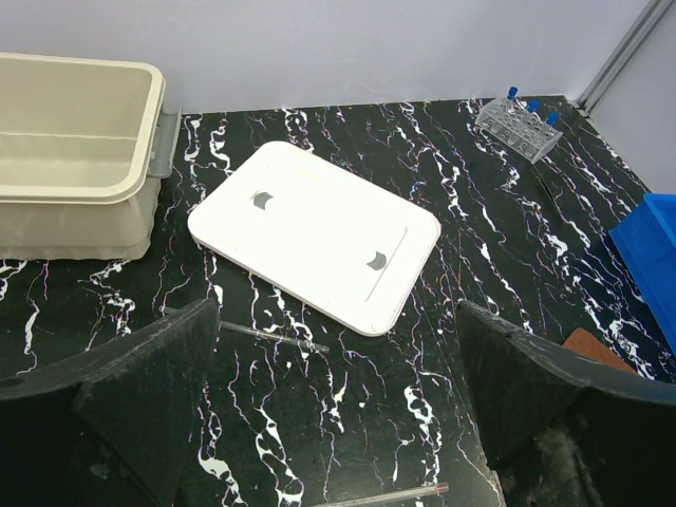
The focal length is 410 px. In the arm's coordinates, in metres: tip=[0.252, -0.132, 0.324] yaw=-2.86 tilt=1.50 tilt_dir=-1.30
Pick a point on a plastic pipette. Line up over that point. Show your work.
Plastic pipette: at (439, 488)
Spot straight below the gripper: (289, 463)
Offset right in the picture: about 0.151 m
Offset up in the picture: about -0.017 m
Picture right, in the arm's axes = (cos(yaw), sin(yaw)) = (cos(-2.86), sin(-2.86)) = (-0.961, -0.278)
Picture up, in the arm's axes = (-sin(yaw), cos(yaw)) = (0.278, -0.961)
Move = offset right * picture right + offset up * picture up = 0.151 * (-0.961, -0.278) + (-0.017) * (0.278, -0.961) = (-0.150, -0.026) m
Goal = tip + move = (0.252, -0.132) + (-0.150, -0.026) = (0.102, -0.158) m
Distance to move = sqrt((-0.150)^2 + (-0.026)^2) = 0.152 m
Lined up to begin with (within 0.02 m)? 0.152 >= 0.02, so no
